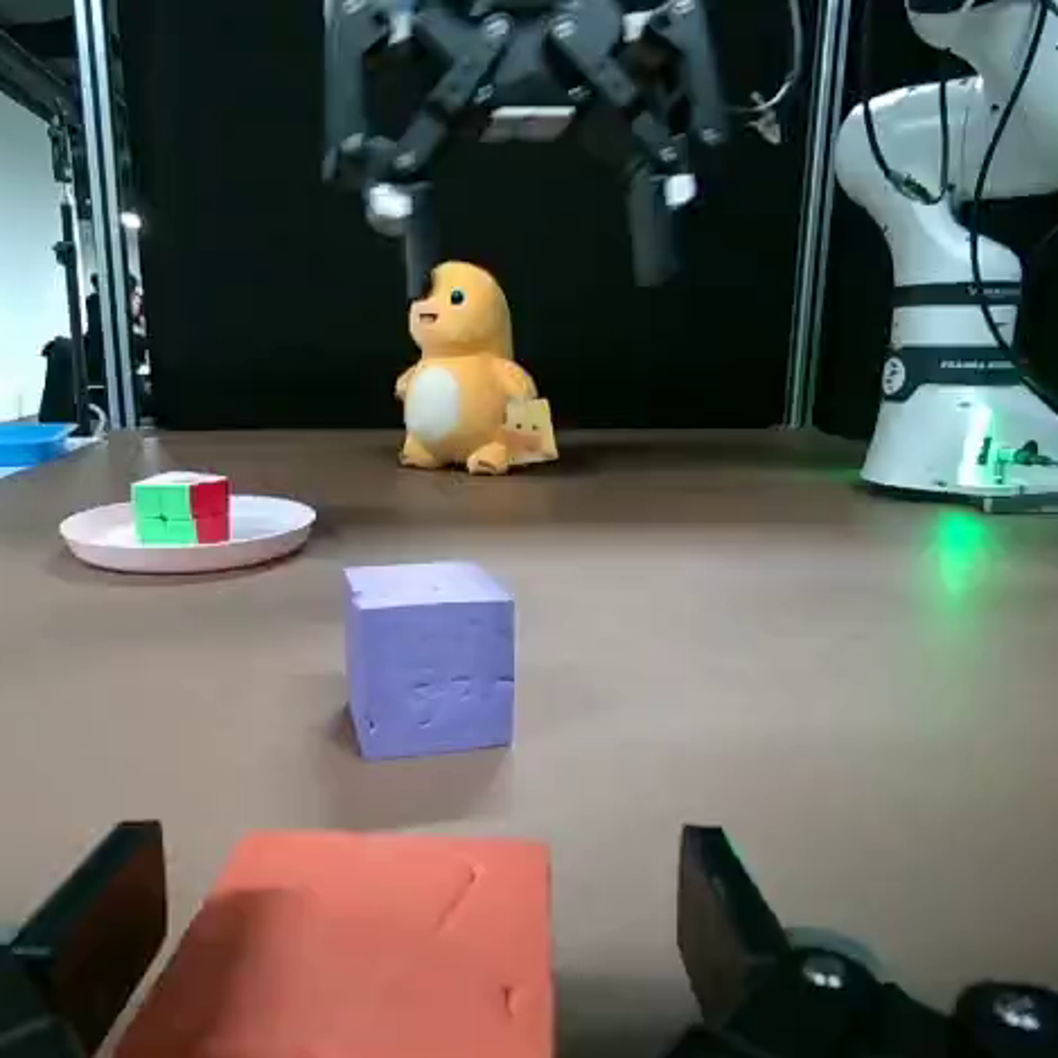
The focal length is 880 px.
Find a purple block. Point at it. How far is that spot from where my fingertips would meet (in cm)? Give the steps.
Where the fingertips would meet: pixel (426, 835), depth ≈ 15.6 cm
Purple block: pixel (427, 628), depth ≈ 32.5 cm
Ahead = object depth - fingertip depth = 32.5 - 15.6 = 16.9 cm
Right of the fingertips ≈ -0.9 cm
Down from the fingertips ≈ -2.2 cm
Distance = sqrt(ahead^2 + right^2 + down^2) = sqrt(16.9^2 + (-0.9)^2 + (-2.2)^2) = 17.1 cm
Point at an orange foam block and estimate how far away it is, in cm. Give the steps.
Pixel: (346, 955)
Edge pixels: (174, 956), (549, 956)
Apparent size = 549 - 174 = 375 px
Real size ≈ 6.0 cm
Distance = focal length * real size / apparent size = 880 * 6.0 / 375 = 14.1 cm
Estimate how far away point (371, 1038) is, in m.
0.125
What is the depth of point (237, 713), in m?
0.374
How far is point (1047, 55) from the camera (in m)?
0.759
